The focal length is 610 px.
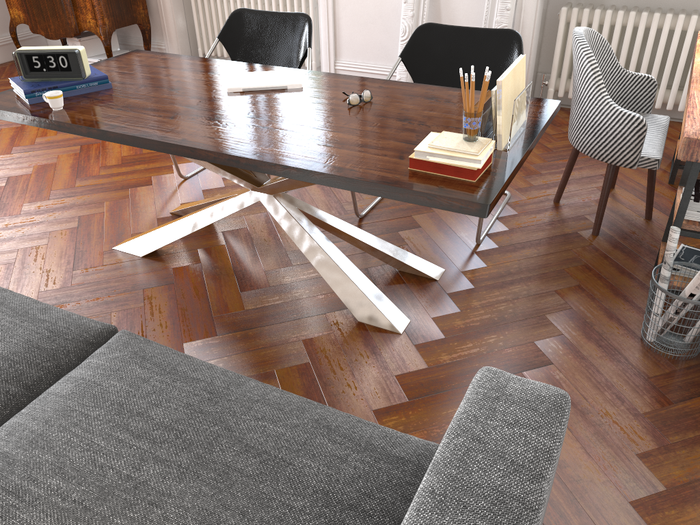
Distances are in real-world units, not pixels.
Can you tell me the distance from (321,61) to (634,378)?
3.87 metres

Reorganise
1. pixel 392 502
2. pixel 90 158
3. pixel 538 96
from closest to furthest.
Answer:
pixel 392 502 → pixel 90 158 → pixel 538 96

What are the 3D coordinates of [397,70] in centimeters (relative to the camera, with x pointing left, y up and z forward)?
(-37, 158, 467)

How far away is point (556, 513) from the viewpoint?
67.3 inches

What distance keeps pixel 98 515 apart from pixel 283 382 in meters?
0.94

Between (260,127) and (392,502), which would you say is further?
(260,127)

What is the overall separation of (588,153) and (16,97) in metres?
2.56

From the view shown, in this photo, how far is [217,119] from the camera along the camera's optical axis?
7.50 ft

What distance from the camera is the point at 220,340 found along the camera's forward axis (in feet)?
7.80

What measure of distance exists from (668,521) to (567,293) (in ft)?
3.60

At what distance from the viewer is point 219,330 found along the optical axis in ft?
7.97

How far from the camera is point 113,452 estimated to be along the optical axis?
4.68ft

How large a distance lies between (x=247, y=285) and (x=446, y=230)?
3.45ft

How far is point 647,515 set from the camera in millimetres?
1697

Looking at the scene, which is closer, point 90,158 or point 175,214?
point 175,214

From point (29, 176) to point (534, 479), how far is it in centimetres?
366

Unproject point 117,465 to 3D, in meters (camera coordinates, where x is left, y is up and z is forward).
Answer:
(0.54, -0.44, 1.40)

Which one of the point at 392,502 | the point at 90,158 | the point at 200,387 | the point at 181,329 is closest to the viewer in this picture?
the point at 392,502

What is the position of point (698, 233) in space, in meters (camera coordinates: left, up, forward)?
(-1.29, 0.16, 2.23)

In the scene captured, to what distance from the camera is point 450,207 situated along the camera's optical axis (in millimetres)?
1706

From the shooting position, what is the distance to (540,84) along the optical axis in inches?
186

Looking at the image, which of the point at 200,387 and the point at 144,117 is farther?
the point at 144,117

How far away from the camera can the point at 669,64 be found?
4.06 m
